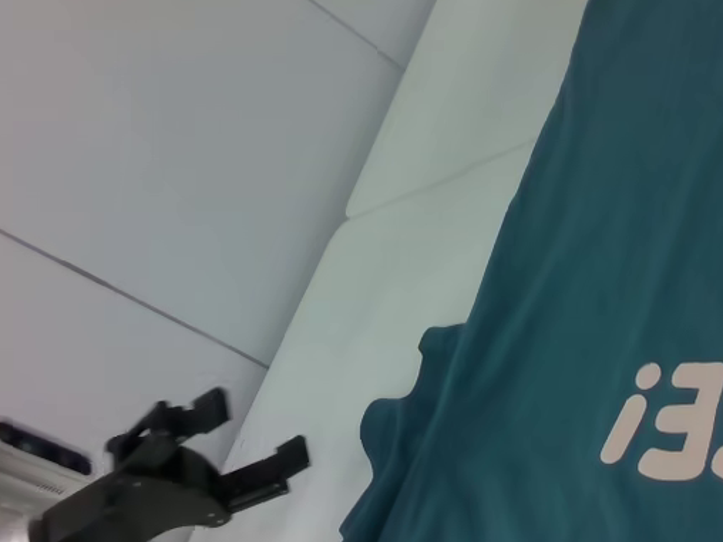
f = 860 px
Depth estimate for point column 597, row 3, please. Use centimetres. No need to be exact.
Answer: 63cm
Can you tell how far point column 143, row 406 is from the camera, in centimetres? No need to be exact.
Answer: 87cm
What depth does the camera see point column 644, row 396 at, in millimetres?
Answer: 399mm
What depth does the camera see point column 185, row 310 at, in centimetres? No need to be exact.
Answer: 89cm
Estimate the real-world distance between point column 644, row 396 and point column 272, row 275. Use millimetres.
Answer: 571mm
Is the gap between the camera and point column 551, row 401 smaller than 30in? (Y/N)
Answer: Y
